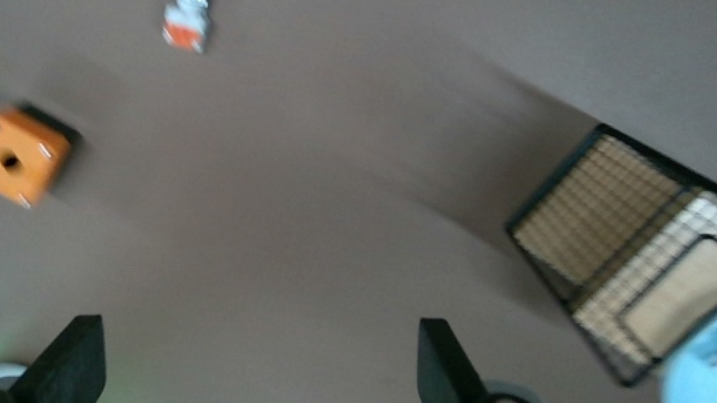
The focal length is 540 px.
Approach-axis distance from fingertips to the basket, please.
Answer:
~11.3 in
